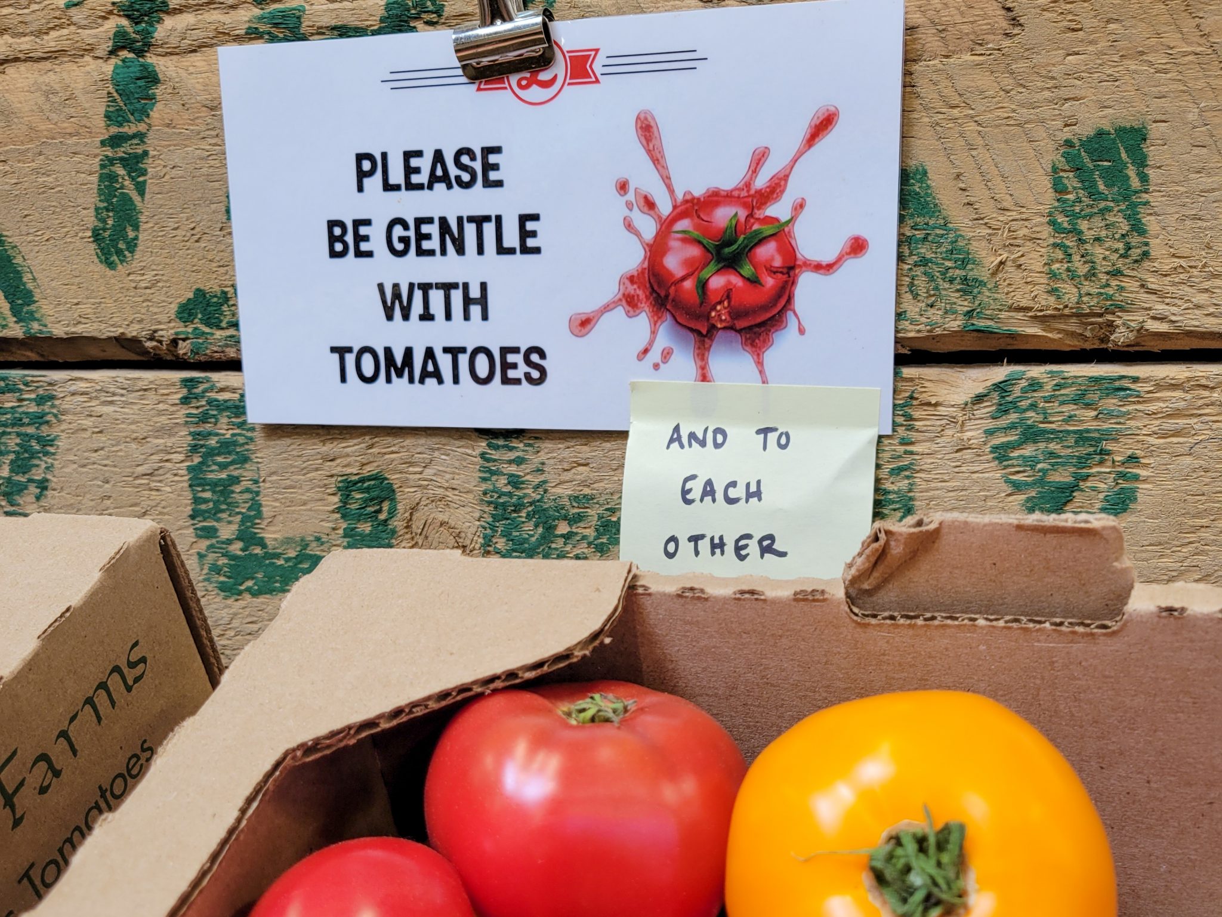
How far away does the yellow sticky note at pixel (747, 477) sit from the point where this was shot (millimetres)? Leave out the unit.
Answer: 398
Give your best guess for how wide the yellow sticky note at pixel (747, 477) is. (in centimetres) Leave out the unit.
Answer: 7.6
